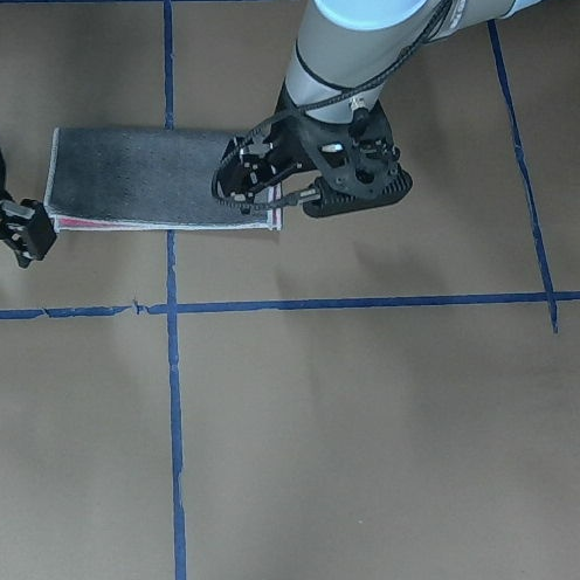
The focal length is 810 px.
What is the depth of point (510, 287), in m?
0.857
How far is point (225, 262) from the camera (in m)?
0.852
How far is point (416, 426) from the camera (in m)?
0.794
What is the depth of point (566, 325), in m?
0.844
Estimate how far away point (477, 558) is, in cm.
75.0
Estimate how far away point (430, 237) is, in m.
0.879
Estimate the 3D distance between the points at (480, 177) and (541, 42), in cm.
21.4
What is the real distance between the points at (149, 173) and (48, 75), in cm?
18.1
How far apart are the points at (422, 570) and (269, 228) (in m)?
0.362
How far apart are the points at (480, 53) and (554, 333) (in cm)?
35.1
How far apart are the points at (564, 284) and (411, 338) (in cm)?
18.2
